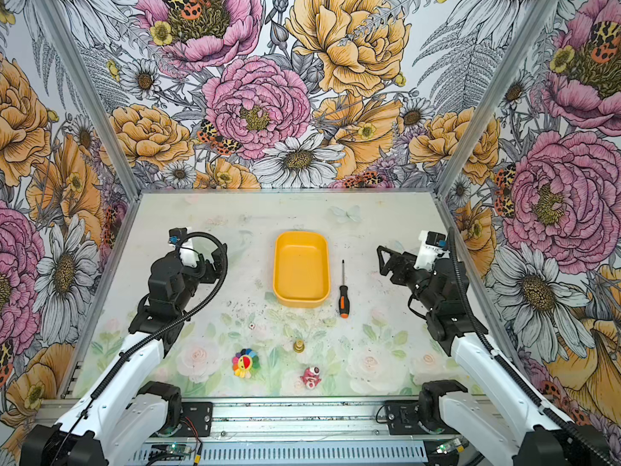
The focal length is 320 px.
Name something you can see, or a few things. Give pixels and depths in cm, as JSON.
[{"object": "rainbow flower toy", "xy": [245, 362], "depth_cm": 82.3}, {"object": "pink figurine toy", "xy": [311, 379], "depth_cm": 77.4}]
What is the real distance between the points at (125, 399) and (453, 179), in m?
1.22
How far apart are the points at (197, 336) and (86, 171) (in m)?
0.59
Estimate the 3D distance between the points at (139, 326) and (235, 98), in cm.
70.9
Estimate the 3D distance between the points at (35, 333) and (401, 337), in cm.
92.2
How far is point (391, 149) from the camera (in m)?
1.14
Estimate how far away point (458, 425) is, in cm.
59.8
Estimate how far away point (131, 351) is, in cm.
53.2
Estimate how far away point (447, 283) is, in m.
0.62
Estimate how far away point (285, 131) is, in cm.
108.1
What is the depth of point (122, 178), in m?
1.19
